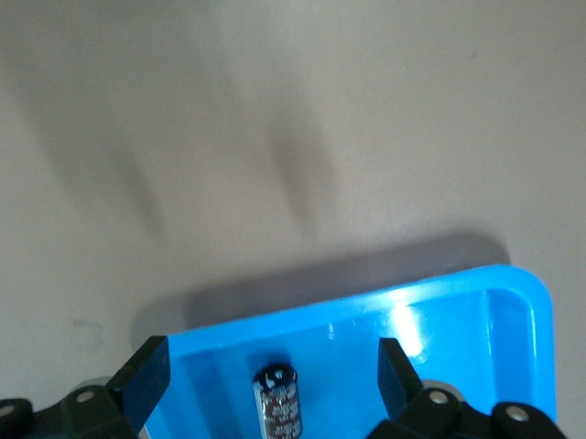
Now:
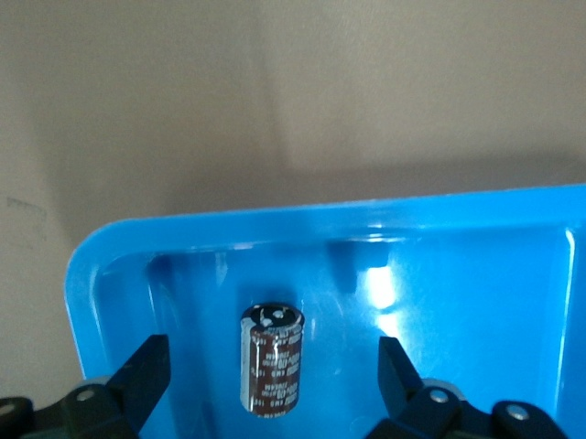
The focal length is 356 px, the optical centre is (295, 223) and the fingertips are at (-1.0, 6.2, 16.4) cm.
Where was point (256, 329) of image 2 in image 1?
[264, 392]
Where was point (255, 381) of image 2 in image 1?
[268, 426]
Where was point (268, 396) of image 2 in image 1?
[280, 434]
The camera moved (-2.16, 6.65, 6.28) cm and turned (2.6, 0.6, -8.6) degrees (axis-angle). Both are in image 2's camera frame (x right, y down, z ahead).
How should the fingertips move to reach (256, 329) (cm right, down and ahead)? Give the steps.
Match in image 1: (264, 392)
Lens distortion: small
With the camera's turn undone = (264, 392) rotated by (-2.6, -0.6, 8.6) degrees = (233, 405)
Parallax in y = 405 - 329 = 76 px
Pixels from centre = 405 - 223 = 182 px
Depth = (focal length * move down - pixels from centre * move ahead) / parallax = (356 * 6.65 - 182 * 6.28) / 76 = (2367.4 - 1142.96) / 76 = 1224.44 / 76 = 16.1 cm
Right of the camera = (x - centre x) * depth / focal length = (256 - 295) * 16.1 / 356 = -1.8 cm
Down from the camera = (y - centre y) * depth / focal length = (329 - 223) * 16.1 / 356 = 4.8 cm
Offset = (right, down, depth) - fingertips = (-1.8, 4.8, 16.1) - (-1.0, 6.2, 16.4) = (-0.8, -1.4, -0.3) cm
Would closing now pinch that exact spot? maybe
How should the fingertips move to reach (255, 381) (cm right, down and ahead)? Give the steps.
Match in image 1: (268, 426)
Lens distortion: small
With the camera's turn undone = (268, 426) rotated by (-2.6, -0.6, 8.6) degrees = (231, 441)
Parallax in y = 441 - 381 = 60 px
Pixels from centre = 441 - 223 = 218 px
Depth = (focal length * move down - pixels from centre * move ahead) / parallax = (356 * 6.65 - 218 * 6.28) / 60 = (2367.4 - 1369.04) / 60 = 998.36 / 60 = 16.6 cm
Right of the camera = (x - centre x) * depth / focal length = (255 - 295) * 16.6 / 356 = -1.9 cm
Down from the camera = (y - centre y) * depth / focal length = (381 - 223) * 16.6 / 356 = 7.4 cm
Offset = (right, down, depth) - fingertips = (-1.9, 7.4, 16.6) - (-1.0, 6.2, 16.4) = (-0.9, 1.2, 0.2) cm
Would closing now pinch that exact spot? maybe
